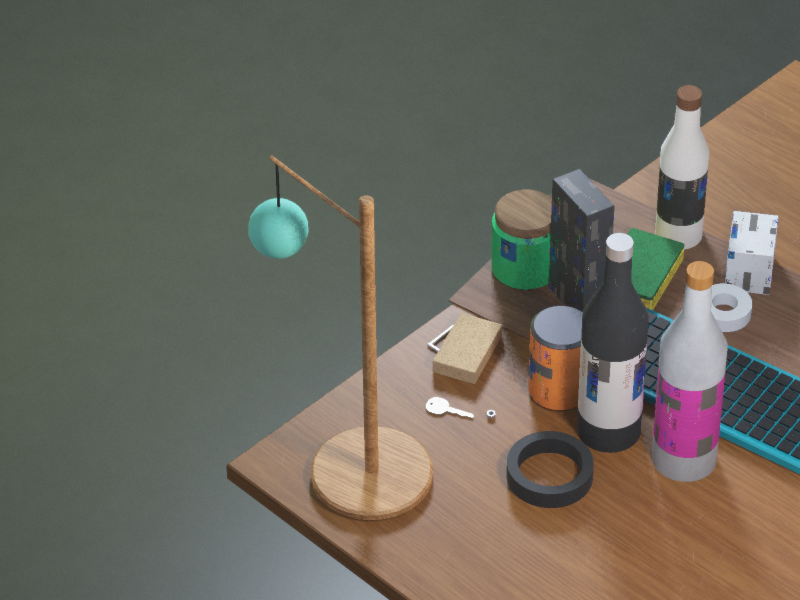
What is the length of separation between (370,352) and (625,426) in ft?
1.130

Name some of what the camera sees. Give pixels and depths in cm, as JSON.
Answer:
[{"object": "box", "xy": [751, 251], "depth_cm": 362.3}]

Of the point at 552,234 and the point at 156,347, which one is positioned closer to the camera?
the point at 552,234

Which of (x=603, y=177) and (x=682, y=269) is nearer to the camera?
(x=682, y=269)

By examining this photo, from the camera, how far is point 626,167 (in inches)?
196.72

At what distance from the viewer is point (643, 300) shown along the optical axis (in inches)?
142.84

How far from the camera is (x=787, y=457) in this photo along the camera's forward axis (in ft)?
11.291

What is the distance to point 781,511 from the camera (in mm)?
3402

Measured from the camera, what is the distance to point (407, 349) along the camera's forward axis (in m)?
3.601

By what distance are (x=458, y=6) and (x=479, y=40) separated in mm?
105

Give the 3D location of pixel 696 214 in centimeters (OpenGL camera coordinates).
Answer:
(37.1, 10.7, -369.1)

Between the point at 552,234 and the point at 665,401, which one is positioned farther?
the point at 552,234

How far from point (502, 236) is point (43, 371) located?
125.1 cm

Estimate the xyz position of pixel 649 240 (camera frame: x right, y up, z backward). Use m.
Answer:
(0.313, 0.075, -3.696)

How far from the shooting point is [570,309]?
349.1cm

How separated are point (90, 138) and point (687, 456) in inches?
75.68

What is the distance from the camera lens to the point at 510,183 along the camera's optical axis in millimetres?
4969

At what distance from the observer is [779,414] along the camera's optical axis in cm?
348.8
